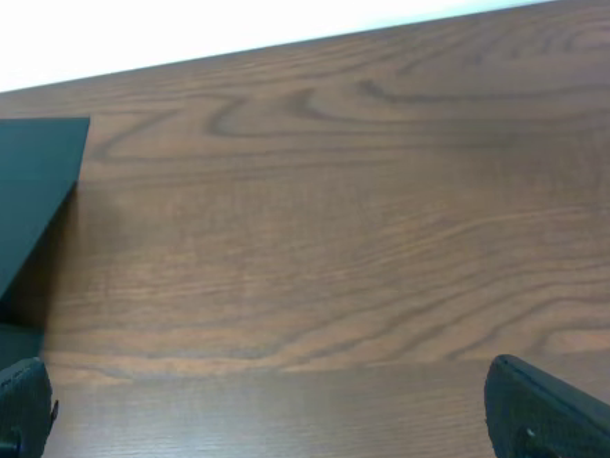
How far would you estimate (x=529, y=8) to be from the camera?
492 millimetres

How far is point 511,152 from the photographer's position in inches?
17.57

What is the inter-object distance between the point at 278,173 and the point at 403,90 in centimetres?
15.6

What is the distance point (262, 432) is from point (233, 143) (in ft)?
0.932

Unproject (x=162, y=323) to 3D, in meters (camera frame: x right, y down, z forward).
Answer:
(-0.138, 0.091, 0.422)

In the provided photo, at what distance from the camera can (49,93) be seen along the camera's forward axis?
1.682 ft

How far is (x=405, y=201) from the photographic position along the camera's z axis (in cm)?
44.0

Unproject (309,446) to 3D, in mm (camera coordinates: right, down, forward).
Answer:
(3, 184, 383)

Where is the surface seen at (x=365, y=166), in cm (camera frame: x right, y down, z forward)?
(5.9, -6.2, 45.3)

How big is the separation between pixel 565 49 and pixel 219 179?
37.3 centimetres

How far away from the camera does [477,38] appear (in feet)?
1.597

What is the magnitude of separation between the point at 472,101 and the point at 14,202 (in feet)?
1.610

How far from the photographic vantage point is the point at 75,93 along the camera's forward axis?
510mm

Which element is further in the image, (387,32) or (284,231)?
(387,32)

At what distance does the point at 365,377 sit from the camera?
396 millimetres

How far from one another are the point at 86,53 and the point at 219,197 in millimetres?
249

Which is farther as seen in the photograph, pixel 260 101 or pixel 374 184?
pixel 260 101

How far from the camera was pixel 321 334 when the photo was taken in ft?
1.342

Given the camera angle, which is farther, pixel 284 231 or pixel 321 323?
pixel 284 231

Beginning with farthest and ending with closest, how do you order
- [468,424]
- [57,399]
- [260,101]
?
[260,101]
[57,399]
[468,424]

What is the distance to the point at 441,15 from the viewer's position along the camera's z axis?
1.670 ft

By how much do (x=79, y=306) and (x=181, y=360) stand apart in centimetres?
12.3

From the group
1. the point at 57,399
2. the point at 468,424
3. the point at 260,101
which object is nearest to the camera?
the point at 468,424
